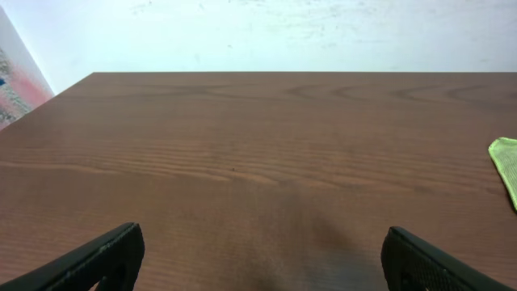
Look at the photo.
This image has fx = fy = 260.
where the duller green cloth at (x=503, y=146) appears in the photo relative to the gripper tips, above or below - Above
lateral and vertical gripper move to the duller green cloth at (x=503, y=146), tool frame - Right by 331 millimeters, down by 84 millimeters
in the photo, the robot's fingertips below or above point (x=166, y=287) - Above
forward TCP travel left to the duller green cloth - 248 millimeters
